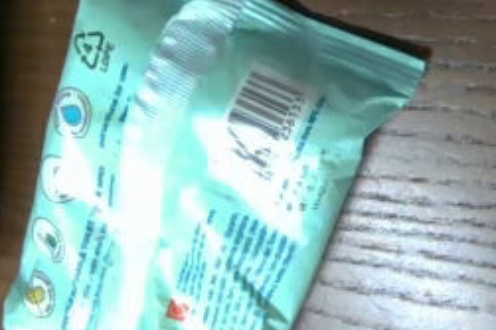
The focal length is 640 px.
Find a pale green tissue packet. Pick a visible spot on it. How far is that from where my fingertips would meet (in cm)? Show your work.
Where the fingertips would meet: at (279, 315), depth ~ 9.5 cm
Pale green tissue packet: at (222, 101), depth ~ 14.1 cm
Forward = object depth - fingertip depth = 14.1 - 9.5 = 4.6 cm
Right of the fingertips ~ -1.3 cm
Down from the fingertips ~ -3.0 cm
Total distance = sqrt(forward**2 + right**2 + down**2) = sqrt(4.6**2 + (-1.3)**2 + (-3.0)**2) = 5.6 cm
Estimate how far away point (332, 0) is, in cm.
14.4
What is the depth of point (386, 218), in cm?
15.3
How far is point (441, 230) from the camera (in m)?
0.15
